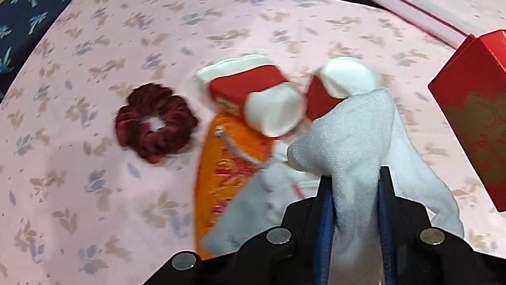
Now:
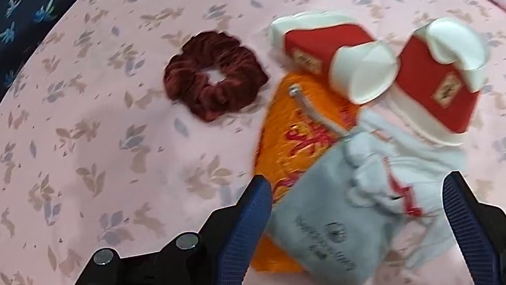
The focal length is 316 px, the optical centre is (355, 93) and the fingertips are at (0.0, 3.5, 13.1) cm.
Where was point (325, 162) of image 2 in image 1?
[247, 190]
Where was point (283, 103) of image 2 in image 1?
[212, 142]
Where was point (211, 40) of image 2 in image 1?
[149, 92]
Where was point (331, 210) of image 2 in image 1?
[255, 229]
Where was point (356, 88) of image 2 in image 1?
[269, 125]
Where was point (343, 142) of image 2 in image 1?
[260, 172]
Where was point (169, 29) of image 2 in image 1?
[115, 80]
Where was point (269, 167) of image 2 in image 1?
[205, 197]
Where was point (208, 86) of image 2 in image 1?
[150, 132]
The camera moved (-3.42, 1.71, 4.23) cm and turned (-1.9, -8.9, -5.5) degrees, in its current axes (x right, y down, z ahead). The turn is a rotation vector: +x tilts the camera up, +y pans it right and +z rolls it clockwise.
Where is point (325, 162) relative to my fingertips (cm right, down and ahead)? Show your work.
In image 1: (247, 190)
Lens distortion: too large to triangulate
Depth ~ 19.3 cm
Right of the camera = (x - centre x) * depth / focal length = (325 - 355) * 19.3 / 316 = -1.8 cm
Down from the camera = (y - centre y) * depth / focal length = (162 - 93) * 19.3 / 316 = 4.2 cm
Offset = (right, down, depth) - fingertips = (-1.8, 4.2, 19.3) - (0.0, 3.5, 13.1) = (-1.8, 0.7, 6.2) cm
Between the fingers? no
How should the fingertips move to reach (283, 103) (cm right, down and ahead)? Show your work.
In image 1: (212, 142)
Lens distortion: too large to triangulate
Depth ~ 22.8 cm
Right of the camera = (x - centre x) * depth / focal length = (283 - 355) * 22.8 / 316 = -5.2 cm
Down from the camera = (y - centre y) * depth / focal length = (103 - 93) * 22.8 / 316 = 0.7 cm
Offset = (right, down, depth) - fingertips = (-5.2, 0.7, 22.8) - (0.0, 3.5, 13.1) = (-5.2, -2.8, 9.7) cm
Between the fingers? no
